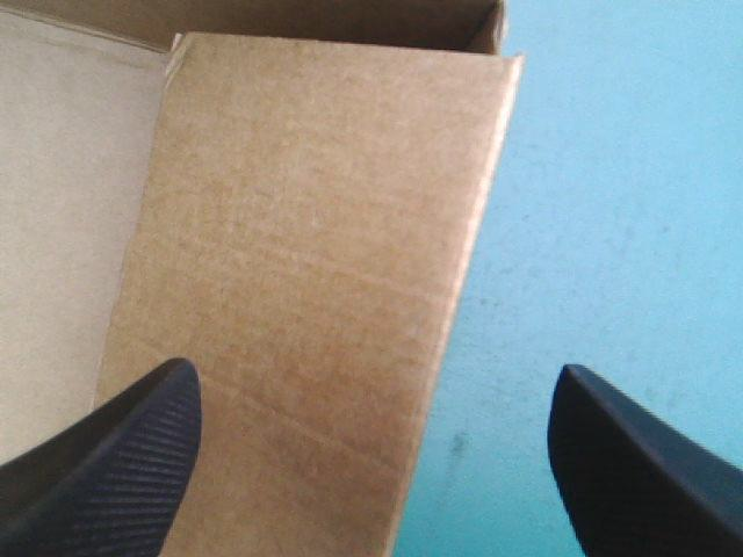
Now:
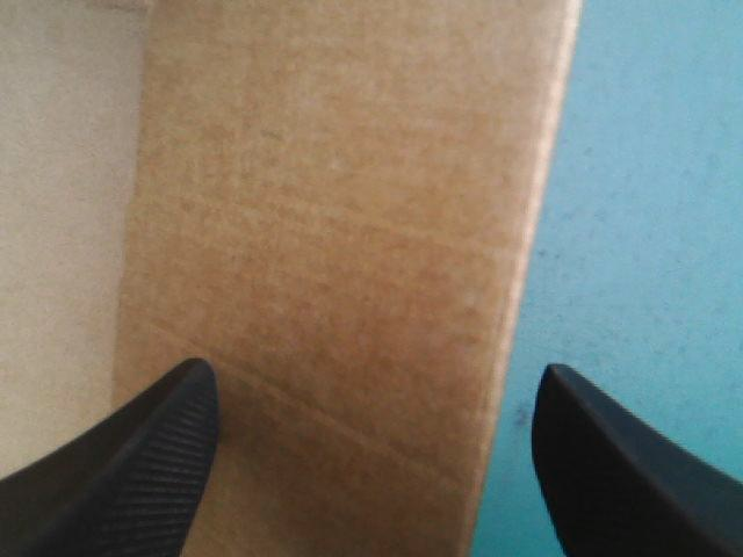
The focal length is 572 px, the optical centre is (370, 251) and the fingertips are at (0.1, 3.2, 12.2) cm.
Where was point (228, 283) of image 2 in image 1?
[215, 311]
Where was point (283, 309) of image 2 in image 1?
[262, 333]
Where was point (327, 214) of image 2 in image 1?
[305, 260]
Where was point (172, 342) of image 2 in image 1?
[158, 359]
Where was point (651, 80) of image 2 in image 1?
[582, 161]
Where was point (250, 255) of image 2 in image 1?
[236, 289]
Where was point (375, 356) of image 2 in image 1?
[336, 373]
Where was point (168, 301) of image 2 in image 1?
[158, 323]
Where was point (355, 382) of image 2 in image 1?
[318, 393]
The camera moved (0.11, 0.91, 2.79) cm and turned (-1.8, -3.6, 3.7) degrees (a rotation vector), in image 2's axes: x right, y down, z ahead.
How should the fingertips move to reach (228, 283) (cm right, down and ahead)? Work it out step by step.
In image 1: (215, 311)
Lens distortion: small
Without the rotation = (215, 311) rotated by (1.8, 3.6, -3.7) degrees = (257, 301)
Parallax in x = 257 - 228 = 29 px
Pixels from centre = 257 - 370 = -113 px
Depth = (focal length * move right - pixels from centre * move ahead) / parallax = (572 * 0.11 - (-113) * 2.79) / 29 = (62.92 - (-315.27)) / 29 = 378.19 / 29 = 13.0 cm
Right of the camera = (x - centre x) * depth / focal length = (228 - 370) * 13.0 / 572 = -3.2 cm
Down from the camera = (y - centre y) * depth / focal length = (283 - 251) * 13.0 / 572 = 0.7 cm
From the fingertips = (right, down, depth) - fingertips = (-3.2, 0.7, 13.0) - (0.1, 3.2, 12.2) = (-3.3, -2.5, 0.8) cm
Between the fingers? no
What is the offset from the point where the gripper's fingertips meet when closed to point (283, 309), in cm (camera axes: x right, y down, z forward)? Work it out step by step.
In image 1: (262, 333)
Lens distortion: small
Without the rotation = (262, 333) rotated by (1.8, 3.6, -3.7) degrees = (304, 320)
Parallax in x = 304 - 283 = 21 px
Pixels from centre = 304 - 370 = -66 px
Depth = (focal length * move right - pixels from centre * move ahead) / parallax = (572 * 0.11 - (-66) * 2.79) / 21 = (62.92 - (-184.14)) / 21 = 247.06 / 21 = 11.8 cm
Right of the camera = (x - centre x) * depth / focal length = (283 - 370) * 11.8 / 572 = -1.8 cm
Down from the camera = (y - centre y) * depth / focal length = (309 - 251) * 11.8 / 572 = 1.2 cm
From the fingertips = (right, down, depth) - fingertips = (-1.8, 1.2, 11.8) - (0.1, 3.2, 12.2) = (-1.9, -2.0, -0.4) cm
Between the fingers? no
